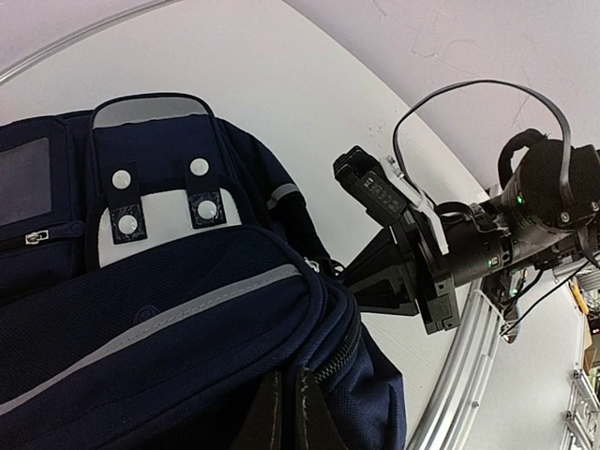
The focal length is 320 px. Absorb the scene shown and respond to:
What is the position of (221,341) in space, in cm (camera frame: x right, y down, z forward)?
(-2.7, 4.7, 11.5)

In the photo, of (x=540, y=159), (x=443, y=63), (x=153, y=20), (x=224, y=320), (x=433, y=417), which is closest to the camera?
(x=224, y=320)

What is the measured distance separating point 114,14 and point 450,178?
67.3 centimetres

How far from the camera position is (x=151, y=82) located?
1.201 ft

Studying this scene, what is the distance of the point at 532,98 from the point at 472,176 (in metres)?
0.21

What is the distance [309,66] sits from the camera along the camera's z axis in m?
0.51

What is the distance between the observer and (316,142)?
0.44m

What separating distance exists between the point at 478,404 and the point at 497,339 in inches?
4.81

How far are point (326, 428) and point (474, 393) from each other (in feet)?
1.51

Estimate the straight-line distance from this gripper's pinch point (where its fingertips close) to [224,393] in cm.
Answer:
2.8

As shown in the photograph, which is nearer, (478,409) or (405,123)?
(478,409)

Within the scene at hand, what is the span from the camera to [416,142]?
0.55m

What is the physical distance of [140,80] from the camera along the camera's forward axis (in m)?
0.36

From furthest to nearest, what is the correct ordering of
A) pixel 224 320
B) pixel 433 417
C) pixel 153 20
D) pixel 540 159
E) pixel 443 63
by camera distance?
pixel 443 63 > pixel 153 20 > pixel 433 417 > pixel 540 159 > pixel 224 320

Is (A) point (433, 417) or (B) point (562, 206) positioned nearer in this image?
(B) point (562, 206)

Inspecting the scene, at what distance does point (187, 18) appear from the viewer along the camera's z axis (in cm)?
44.1

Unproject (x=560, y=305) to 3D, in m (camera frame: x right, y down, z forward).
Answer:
(0.694, 0.222, 0.603)

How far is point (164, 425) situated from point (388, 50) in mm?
671

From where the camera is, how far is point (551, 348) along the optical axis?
0.52m

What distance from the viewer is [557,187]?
0.14m

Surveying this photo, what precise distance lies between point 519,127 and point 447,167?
0.587 ft

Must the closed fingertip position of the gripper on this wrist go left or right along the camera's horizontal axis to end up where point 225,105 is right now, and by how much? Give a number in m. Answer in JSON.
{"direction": "left", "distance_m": 0.089}

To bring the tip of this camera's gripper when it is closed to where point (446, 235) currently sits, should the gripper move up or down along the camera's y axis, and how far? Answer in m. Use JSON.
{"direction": "up", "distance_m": 0.040}

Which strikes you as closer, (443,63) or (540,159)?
(540,159)

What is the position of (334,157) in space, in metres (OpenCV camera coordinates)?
(0.060, -0.088, 0.443)

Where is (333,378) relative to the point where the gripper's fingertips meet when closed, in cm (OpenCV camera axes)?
(1.6, 1.0, 1.9)

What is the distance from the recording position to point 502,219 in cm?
19.7
